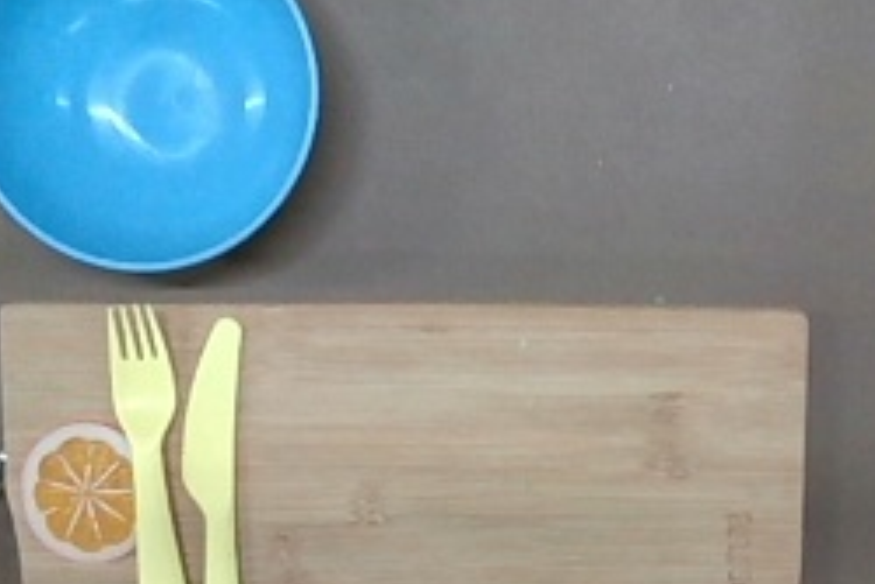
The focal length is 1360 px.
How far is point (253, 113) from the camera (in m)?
0.54
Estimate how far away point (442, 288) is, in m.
0.56
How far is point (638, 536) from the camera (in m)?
0.56
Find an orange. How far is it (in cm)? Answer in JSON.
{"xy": [78, 487], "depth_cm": 55.4}
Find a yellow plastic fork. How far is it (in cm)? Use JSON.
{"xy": [138, 340], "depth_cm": 54.6}
